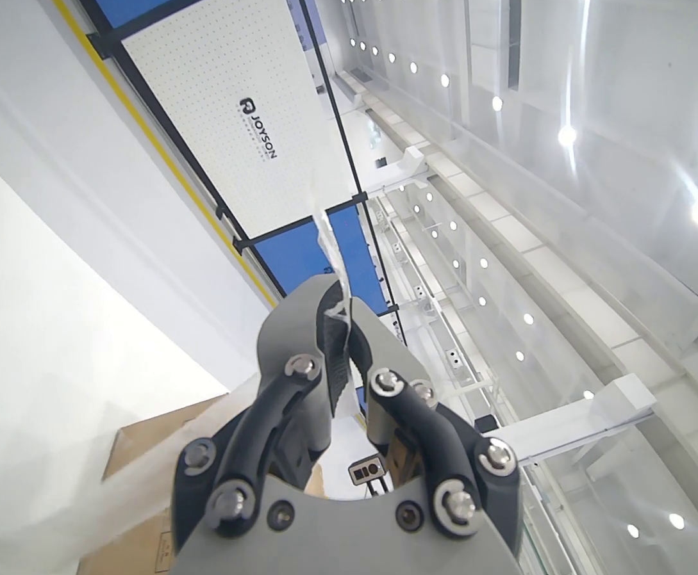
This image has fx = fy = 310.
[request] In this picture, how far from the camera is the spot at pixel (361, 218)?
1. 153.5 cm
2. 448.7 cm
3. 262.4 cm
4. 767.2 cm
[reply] 3.
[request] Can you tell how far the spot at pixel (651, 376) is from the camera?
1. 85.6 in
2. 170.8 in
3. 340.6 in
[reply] 2.
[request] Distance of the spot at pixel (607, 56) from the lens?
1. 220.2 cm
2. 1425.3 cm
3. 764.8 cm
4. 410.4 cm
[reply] 4.
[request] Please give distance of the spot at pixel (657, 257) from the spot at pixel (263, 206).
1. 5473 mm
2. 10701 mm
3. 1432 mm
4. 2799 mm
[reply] 1.
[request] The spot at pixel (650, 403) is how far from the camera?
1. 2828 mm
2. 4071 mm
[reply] 2.
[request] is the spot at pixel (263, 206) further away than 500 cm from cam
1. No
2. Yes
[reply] 1.
